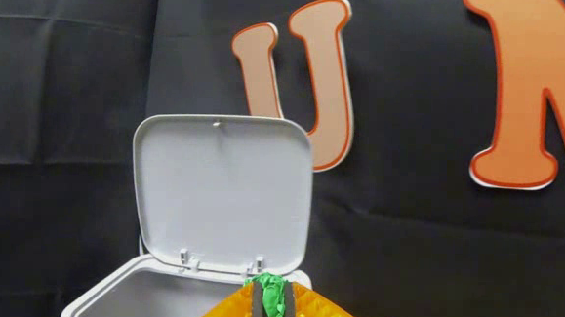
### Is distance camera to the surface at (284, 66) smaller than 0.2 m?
no

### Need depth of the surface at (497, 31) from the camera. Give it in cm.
It's 30.1 cm away.

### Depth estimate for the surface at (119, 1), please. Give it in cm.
It's 72.5 cm away.

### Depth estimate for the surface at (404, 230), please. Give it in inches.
Roughly 17.4 in.

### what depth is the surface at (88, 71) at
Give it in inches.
Somewhere near 26.6 in.

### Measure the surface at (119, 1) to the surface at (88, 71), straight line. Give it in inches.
Estimated: 11.0 in.

